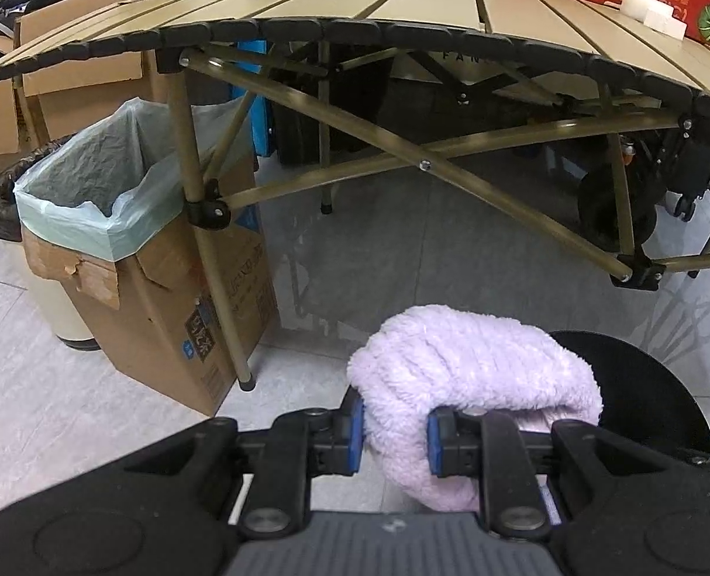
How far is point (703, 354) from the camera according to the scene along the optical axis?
61.2 cm

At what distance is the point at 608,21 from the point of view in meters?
0.26

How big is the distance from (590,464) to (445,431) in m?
0.04

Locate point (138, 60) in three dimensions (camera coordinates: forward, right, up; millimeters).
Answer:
(660, -413, 417)

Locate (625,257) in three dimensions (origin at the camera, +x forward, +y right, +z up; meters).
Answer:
(0.321, 0.230, 0.026)

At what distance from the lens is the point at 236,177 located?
1.538 feet

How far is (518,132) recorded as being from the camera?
276 millimetres

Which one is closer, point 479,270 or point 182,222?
point 182,222

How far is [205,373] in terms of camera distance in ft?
1.72

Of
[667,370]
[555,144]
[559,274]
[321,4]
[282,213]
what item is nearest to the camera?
[321,4]

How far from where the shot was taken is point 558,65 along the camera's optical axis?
16.1 cm

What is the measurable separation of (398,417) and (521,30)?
0.612 ft

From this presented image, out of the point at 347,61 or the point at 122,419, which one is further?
the point at 347,61

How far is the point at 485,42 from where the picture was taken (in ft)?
0.54

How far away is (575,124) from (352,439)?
0.27 metres

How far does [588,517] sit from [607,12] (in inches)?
18.41

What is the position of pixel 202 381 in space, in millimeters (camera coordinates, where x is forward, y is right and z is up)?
(519, -193, -117)

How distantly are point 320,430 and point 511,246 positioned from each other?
0.79m

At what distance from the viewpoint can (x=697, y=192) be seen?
32.91 inches

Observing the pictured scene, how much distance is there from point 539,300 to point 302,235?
0.46 metres

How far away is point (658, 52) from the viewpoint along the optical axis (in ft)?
0.67

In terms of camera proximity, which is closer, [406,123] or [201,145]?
[201,145]

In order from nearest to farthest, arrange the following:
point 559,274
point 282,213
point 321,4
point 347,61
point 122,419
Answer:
point 321,4, point 122,419, point 347,61, point 559,274, point 282,213
